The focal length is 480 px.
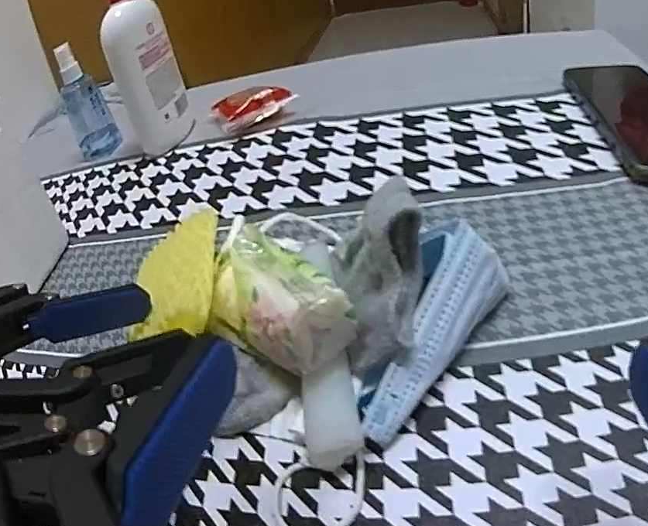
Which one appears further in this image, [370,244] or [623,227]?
[623,227]

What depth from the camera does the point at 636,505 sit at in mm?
123

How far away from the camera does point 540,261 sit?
0.216 meters

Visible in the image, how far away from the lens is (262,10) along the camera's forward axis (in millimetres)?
2092

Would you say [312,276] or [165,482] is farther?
[312,276]

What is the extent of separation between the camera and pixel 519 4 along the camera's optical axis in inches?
87.87

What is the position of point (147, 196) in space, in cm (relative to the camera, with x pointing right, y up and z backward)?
(-14.9, 5.1, -37.4)

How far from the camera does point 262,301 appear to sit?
178 millimetres

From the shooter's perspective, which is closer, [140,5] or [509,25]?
[140,5]

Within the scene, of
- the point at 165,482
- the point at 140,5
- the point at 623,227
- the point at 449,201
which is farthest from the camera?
the point at 140,5

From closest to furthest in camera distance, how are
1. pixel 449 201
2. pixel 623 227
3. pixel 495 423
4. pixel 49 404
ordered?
1. pixel 49 404
2. pixel 495 423
3. pixel 623 227
4. pixel 449 201

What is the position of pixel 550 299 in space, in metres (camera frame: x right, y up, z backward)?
(0.102, -0.019, -0.199)

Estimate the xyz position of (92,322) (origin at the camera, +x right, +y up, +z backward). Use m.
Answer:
(-0.108, -0.030, -0.200)

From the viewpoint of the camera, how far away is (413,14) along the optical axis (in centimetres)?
316.7

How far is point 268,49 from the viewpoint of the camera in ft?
7.172

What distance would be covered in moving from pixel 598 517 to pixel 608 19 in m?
1.318

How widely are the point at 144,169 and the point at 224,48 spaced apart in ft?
5.039

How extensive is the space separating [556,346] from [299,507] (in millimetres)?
124

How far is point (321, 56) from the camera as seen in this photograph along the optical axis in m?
2.835

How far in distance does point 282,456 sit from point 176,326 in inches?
2.60

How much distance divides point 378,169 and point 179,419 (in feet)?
0.819

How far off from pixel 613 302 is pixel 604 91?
205 mm

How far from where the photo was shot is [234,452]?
18.8cm
